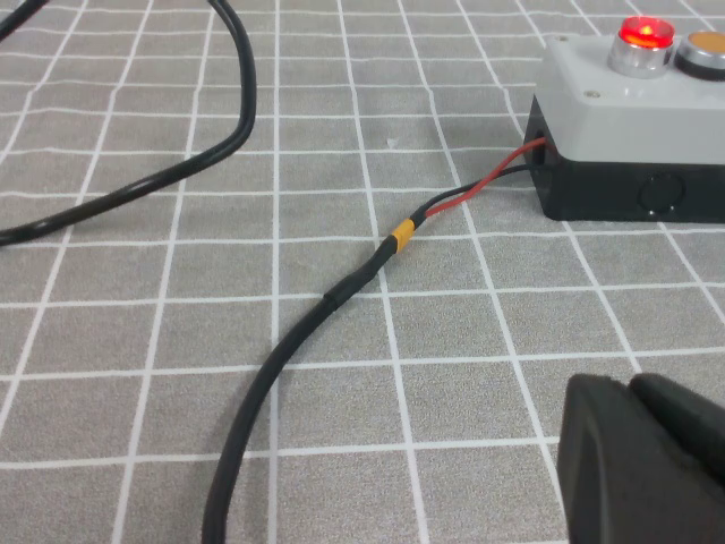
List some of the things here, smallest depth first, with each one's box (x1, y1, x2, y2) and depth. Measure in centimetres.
black cable: [202, 165, 540, 544], 22.7 cm
black cable: [0, 0, 256, 247], 30.3 cm

